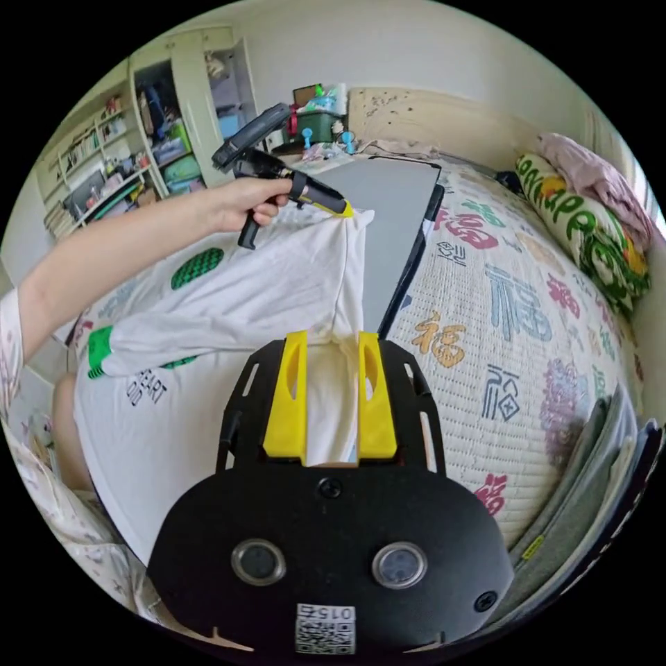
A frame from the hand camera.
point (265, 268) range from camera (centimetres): 66
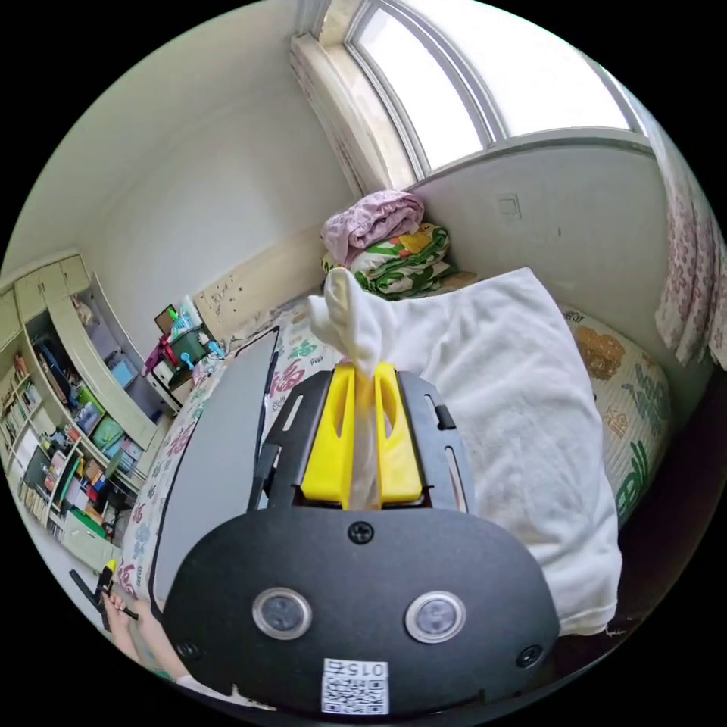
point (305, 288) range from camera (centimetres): 482
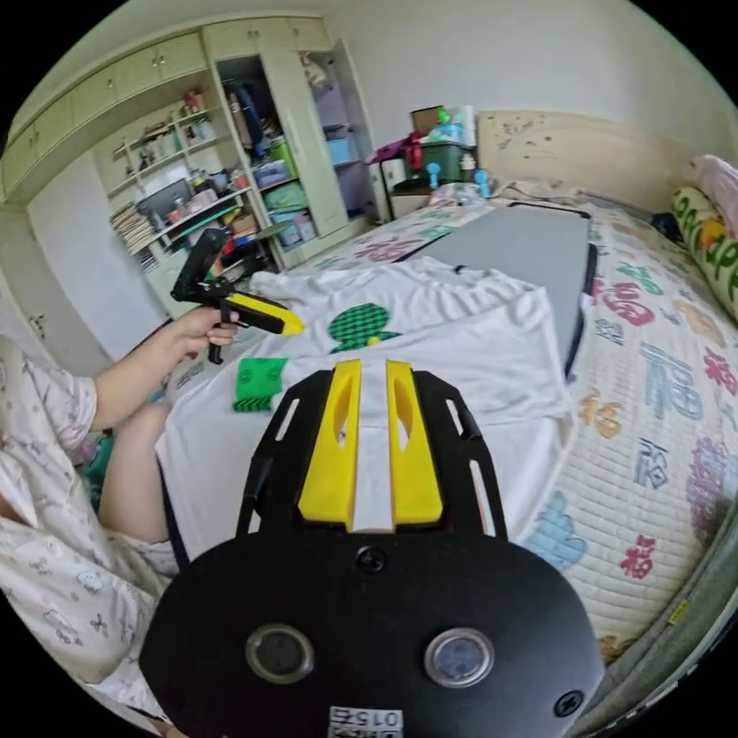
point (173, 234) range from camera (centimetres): 409
